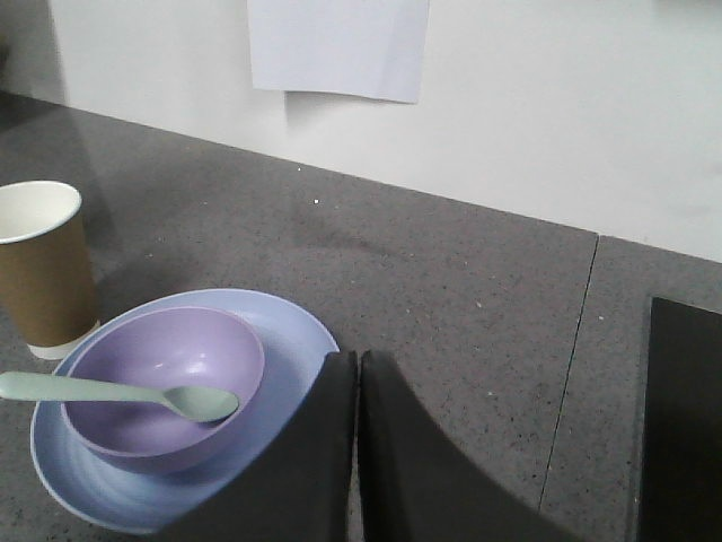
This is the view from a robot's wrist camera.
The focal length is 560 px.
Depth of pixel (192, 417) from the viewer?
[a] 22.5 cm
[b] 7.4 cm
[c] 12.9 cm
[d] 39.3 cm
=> d
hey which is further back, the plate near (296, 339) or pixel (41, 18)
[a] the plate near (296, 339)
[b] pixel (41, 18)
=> b
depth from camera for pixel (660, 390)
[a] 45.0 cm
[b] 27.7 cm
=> a
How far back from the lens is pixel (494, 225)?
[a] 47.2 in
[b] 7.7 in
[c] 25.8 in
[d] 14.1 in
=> c
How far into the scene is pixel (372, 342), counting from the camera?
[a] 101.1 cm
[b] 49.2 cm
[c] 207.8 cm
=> b
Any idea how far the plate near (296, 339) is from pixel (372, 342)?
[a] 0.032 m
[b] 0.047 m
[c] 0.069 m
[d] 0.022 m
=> c
